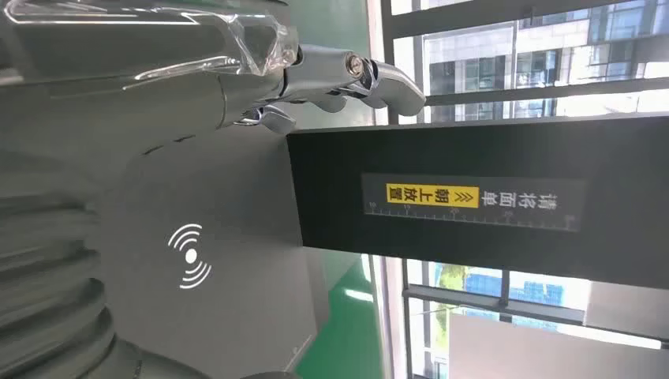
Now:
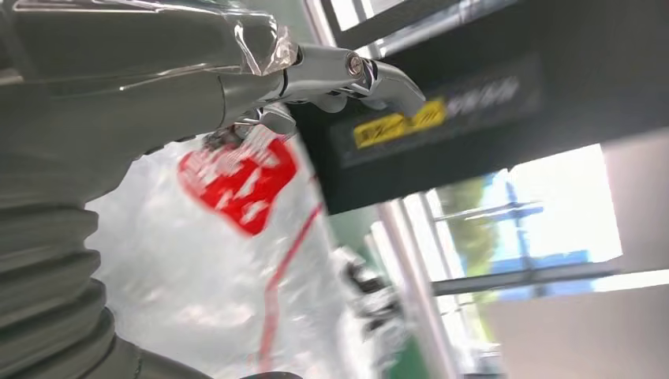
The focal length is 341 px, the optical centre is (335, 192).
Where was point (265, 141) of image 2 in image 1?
hidden
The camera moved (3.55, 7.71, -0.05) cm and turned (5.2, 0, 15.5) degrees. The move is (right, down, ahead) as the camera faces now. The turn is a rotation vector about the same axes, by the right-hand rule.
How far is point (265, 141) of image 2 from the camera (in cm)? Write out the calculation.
Match in image 1: hidden, so can't triangulate
Depth ≈ 30.1 cm
